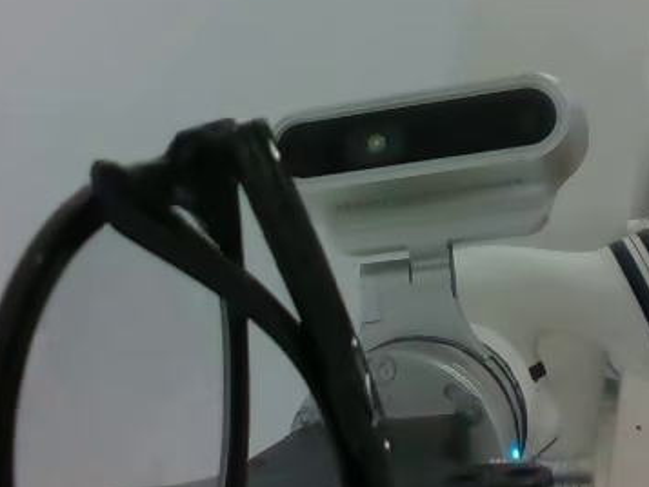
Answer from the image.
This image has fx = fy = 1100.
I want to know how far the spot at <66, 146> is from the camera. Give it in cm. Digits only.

75.5

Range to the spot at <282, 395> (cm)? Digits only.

74.7

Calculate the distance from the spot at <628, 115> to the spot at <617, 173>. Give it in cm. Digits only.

9.1

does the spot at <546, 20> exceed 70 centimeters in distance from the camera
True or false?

true

